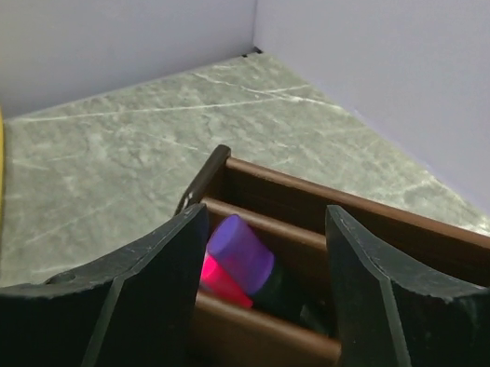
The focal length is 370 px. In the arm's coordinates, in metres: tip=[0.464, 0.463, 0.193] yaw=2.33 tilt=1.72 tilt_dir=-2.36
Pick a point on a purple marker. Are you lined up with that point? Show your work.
Purple marker: at (234, 244)
Going straight down, the gripper lands at: (257, 284)
Offset right in the picture ≈ -0.013 m
Offset up in the picture ≈ 0.011 m
Picture right, in the arm's axes = (cos(yaw), sin(yaw)) = (cos(2.33), sin(2.33)) = (-0.688, 0.725)
Picture up, in the arm's axes = (-sin(yaw), cos(yaw)) = (-0.725, -0.688)
Move = offset right · picture right + offset up · picture up = -0.013 · (-0.688, 0.725) + 0.011 · (-0.725, -0.688) = (0.001, -0.017) m
Target = tip + move = (0.464, 0.463) + (0.001, -0.017) = (0.465, 0.446) m
Distance to move = √(0.001² + (-0.017)²) = 0.017 m
Lined up (within 0.02 m)? 0.017 < 0.02, so yes
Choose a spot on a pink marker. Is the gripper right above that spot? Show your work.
Pink marker: at (215, 279)
Going straight down, the gripper lands at: (257, 284)
Offset right in the picture ≈ -0.022 m
Offset up in the picture ≈ 0.004 m
Picture right, in the arm's axes = (cos(yaw), sin(yaw)) = (cos(2.33), sin(2.33)) = (-0.688, 0.725)
Picture up, in the arm's axes = (-sin(yaw), cos(yaw)) = (-0.725, -0.688)
Move = offset right · picture right + offset up · picture up = -0.022 · (-0.688, 0.725) + 0.004 · (-0.725, -0.688) = (0.012, -0.019) m
Target = tip + move = (0.464, 0.463) + (0.012, -0.019) = (0.476, 0.444) m
Distance to move = √(0.012² + (-0.019)²) = 0.022 m
Lined up (within 0.02 m)? 0.022 ≥ 0.02, so no
